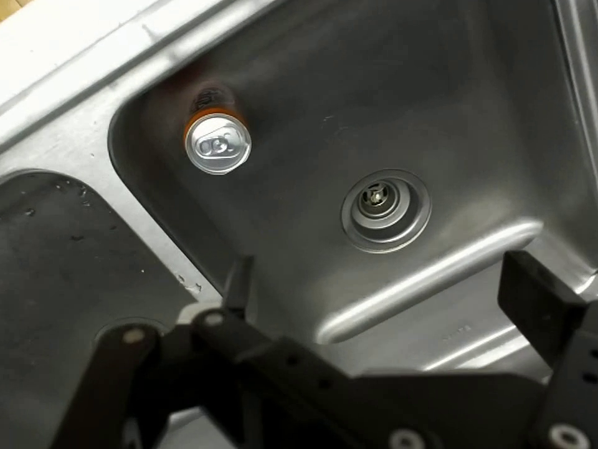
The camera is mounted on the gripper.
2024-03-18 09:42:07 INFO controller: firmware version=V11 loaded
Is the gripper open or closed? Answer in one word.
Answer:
Open
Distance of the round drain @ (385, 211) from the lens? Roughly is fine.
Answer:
58 cm.
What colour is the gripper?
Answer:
The gripper is mostly black.
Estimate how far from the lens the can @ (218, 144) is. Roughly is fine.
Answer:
38 cm.
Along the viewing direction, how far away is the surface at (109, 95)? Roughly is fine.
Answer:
33 cm.
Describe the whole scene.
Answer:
The camera looks down into a metal sink with a drink can standing near one corner and a round drain in the basin. Part of a second basin is visible on the left, with some water drops on it. Dark gripper parts fill the bottom of the view.
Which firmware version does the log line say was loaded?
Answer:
The log line says firmware version V11 was loaded.
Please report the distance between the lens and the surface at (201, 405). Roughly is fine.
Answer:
12 cm.
